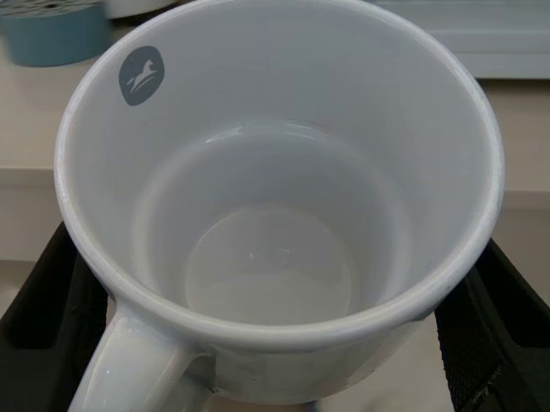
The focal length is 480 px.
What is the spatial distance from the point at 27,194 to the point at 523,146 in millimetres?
363

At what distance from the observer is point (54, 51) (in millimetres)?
472

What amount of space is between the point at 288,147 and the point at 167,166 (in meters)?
0.034

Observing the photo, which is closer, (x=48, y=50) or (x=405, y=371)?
(x=48, y=50)

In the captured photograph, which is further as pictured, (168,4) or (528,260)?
(168,4)

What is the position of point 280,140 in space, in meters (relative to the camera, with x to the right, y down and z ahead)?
(0.001, -0.018, 0.133)

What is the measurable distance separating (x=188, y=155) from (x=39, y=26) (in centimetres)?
42.5

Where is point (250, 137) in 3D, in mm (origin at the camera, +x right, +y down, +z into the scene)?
(-7, -19, 131)

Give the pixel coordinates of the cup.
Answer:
[267,183]

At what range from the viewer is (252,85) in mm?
123

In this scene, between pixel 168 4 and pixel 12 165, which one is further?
pixel 168 4

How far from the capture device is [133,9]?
1.846ft

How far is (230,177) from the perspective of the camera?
0.135 m

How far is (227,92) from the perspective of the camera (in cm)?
12.2

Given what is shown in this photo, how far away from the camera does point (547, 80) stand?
0.438m

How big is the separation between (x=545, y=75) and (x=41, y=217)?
0.419 metres

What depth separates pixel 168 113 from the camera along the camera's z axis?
11.5cm

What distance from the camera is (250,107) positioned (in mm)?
127
